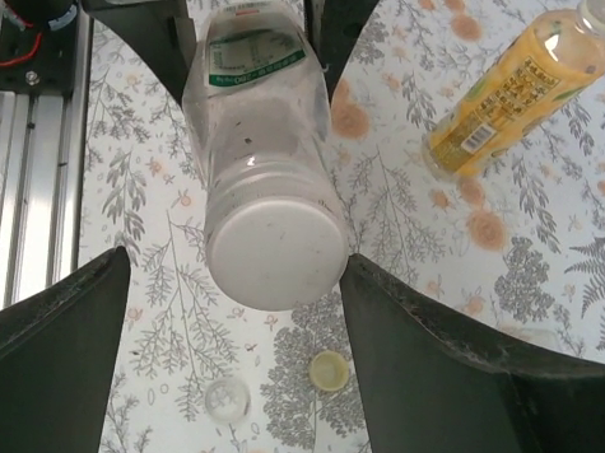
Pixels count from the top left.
Does the yellow bottle @ x=524, y=87 miss out on being the more distant of it and the tea bottle @ x=256, y=150 from the lens?
no
From the viewpoint of someone facing the lens, which side is the tea bottle @ x=256, y=150 on when compared to the yellow bottle @ x=524, y=87, right or left?
right
Suppose scene points in front of the lens get negative z values. Which object's z is the maximum of the two, the tea bottle @ x=256, y=150 or the yellow bottle @ x=524, y=87?
the tea bottle
Drawing a vertical divider line midway between the tea bottle @ x=256, y=150 and the yellow bottle @ x=524, y=87, which side of it is the tea bottle @ x=256, y=150 on, left or right?
left
